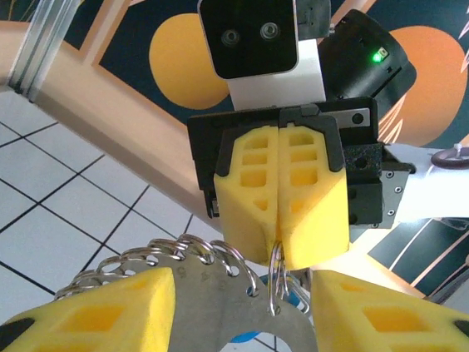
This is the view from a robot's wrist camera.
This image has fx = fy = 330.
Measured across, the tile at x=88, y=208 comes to 9.3 cm.
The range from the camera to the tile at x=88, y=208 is 48.3 cm.
